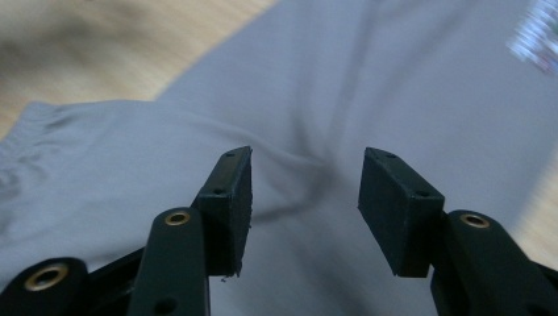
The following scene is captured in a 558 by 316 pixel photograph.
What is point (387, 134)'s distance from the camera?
18.0 cm

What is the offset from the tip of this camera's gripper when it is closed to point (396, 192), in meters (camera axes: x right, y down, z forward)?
(0.023, 0.003, -0.036)

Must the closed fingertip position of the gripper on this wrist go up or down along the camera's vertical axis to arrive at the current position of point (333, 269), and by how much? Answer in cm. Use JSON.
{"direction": "down", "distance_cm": 4.7}

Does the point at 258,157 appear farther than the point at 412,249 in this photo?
Yes

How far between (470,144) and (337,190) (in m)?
0.089

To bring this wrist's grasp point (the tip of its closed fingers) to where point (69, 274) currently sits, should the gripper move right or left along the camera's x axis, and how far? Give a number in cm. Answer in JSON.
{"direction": "left", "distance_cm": 4.9}

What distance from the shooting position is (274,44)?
23.3cm

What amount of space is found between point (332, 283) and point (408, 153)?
90 millimetres

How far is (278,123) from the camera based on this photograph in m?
0.189

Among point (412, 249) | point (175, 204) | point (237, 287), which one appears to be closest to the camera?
point (412, 249)

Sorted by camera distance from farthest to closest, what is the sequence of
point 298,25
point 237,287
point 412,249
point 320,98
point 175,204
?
1. point 298,25
2. point 320,98
3. point 175,204
4. point 237,287
5. point 412,249

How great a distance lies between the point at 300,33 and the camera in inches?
9.39

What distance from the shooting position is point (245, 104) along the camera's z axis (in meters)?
0.198

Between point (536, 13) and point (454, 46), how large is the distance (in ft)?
0.287

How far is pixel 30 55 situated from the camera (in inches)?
9.51

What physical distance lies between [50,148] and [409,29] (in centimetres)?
28.2

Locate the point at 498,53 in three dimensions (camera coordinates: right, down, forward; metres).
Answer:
(0.167, -0.079, 0.216)

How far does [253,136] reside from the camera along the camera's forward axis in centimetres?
18.4

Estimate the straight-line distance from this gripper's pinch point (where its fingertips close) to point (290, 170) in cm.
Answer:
5.7

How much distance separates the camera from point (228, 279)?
13.8cm

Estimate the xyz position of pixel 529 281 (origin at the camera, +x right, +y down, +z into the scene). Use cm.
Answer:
(4.4, 2.2, 5.0)

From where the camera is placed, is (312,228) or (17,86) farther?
(17,86)

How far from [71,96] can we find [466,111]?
11.02 inches

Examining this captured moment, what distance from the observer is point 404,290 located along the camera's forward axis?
132 mm

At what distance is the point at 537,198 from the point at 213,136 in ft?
0.617

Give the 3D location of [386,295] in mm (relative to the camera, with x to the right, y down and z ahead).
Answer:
(49, 63, 131)
